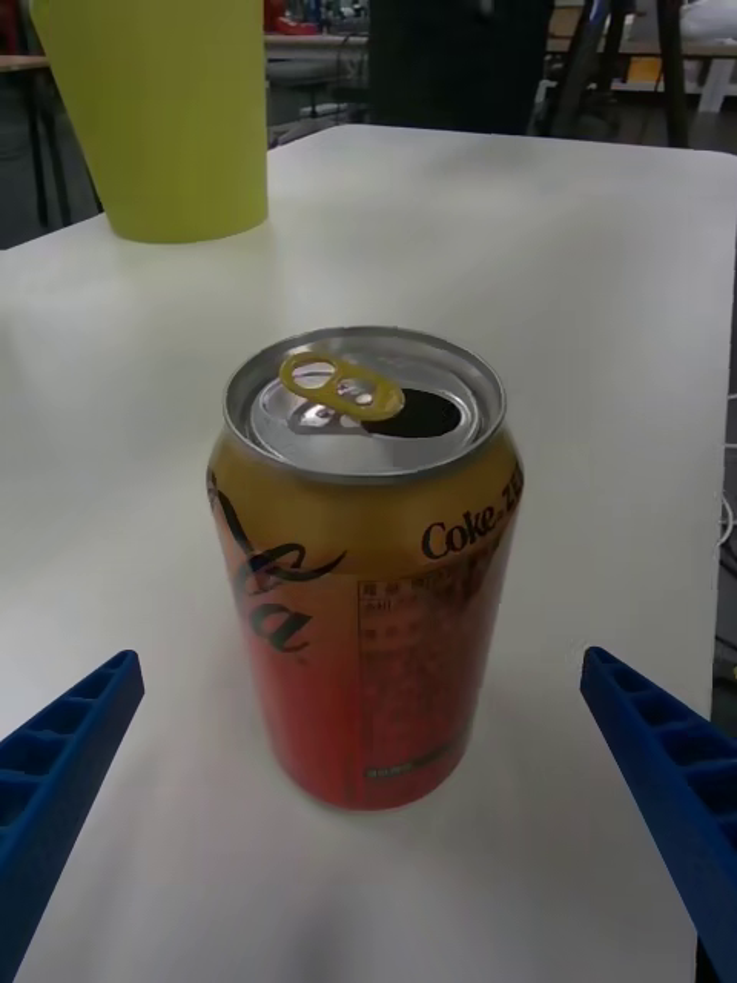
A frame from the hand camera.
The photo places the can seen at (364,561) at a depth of 10.4 cm.
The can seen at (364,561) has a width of 6.1 cm.
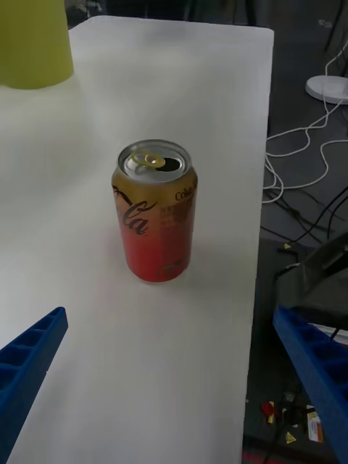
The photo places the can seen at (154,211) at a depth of 20.2 cm.
